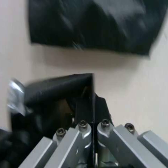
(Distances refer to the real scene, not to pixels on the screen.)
The Euclidean distance from the spot at pixel [109, 45] to the spot at pixel [149, 60] measures 0.12 m.
The Euclidean distance from the spot at pixel [13, 19] to the spot at pixel [97, 69] measures 0.28 m.
The Euclidean distance from the spot at pixel [93, 22] to the spot at pixel [99, 80] measures 0.14 m.
From the viewpoint of this photo, the spot at pixel [99, 80] is 0.34 m away.
Of the spot at pixel [13, 19] and the spot at pixel [100, 22], the shallower in depth is the spot at pixel [100, 22].
Between the spot at pixel [97, 69] and the spot at pixel [109, 45], the nearer to the camera turns out to be the spot at pixel [109, 45].
The distance from the camera to the spot at pixel [149, 60] comes out to 0.30 m.
